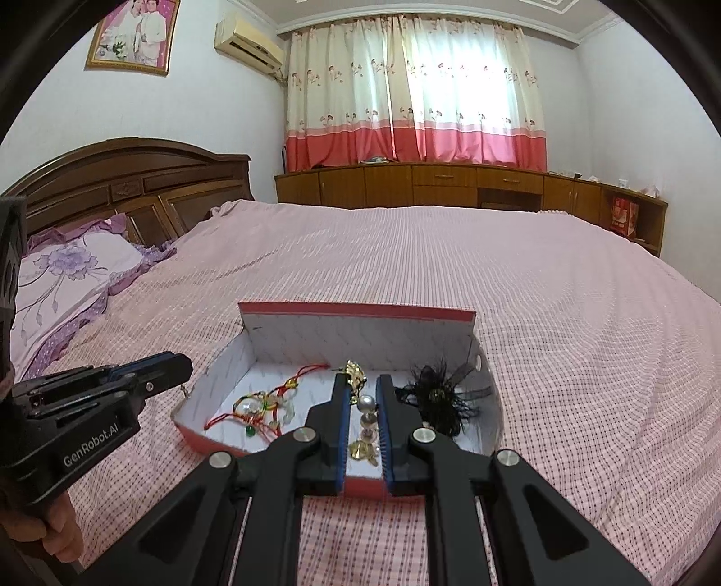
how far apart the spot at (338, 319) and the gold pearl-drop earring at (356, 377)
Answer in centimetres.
18 centimetres
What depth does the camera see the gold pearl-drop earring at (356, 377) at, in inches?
5 inches
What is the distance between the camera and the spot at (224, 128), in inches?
53 inches
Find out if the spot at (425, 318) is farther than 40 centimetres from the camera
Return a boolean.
false
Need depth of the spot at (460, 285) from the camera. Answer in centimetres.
47 centimetres
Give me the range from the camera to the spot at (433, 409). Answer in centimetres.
22 centimetres
